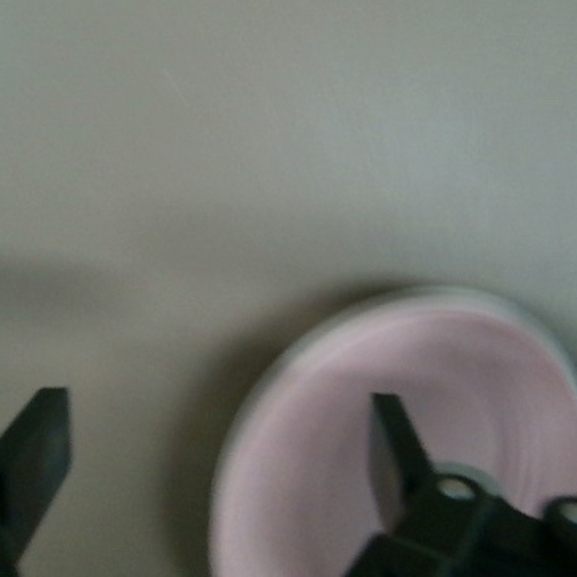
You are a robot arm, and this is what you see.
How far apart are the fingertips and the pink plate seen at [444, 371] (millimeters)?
155 mm

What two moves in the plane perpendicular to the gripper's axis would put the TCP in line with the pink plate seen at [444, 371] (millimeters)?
right 97 mm, down 27 mm

